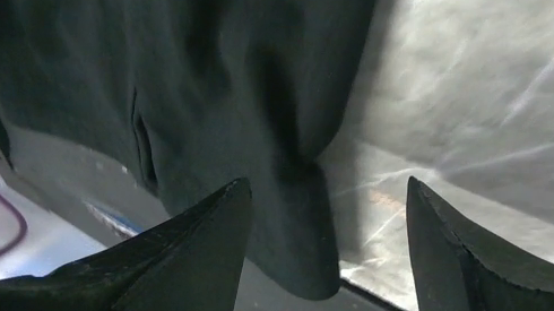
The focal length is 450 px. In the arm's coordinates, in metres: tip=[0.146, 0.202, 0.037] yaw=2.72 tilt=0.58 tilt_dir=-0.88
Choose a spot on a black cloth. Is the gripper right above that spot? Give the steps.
Black cloth: pixel (171, 15)
Where the gripper would land: (366, 146)
Gap right in the image ≈ -0.070 m
Gap up in the image ≈ 0.045 m
Image right, in the arm's axes = (cos(yaw), sin(yaw)) = (cos(2.72), sin(2.72)) = (-0.912, 0.409)
Image up, in the arm's axes = (-sin(yaw), cos(yaw)) = (-0.409, -0.912)
Move = gap right · image right + gap up · image up = -0.070 · (-0.912, 0.409) + 0.045 · (-0.409, -0.912) = (0.045, -0.070) m
New position = tip + move = (0.146, 0.202) + (0.045, -0.070) = (0.191, 0.132) m
Length of the move = √(0.045² + (-0.070)²) = 0.083 m
Lined up (within 0.02 m)? 0.083 ≥ 0.02, so no
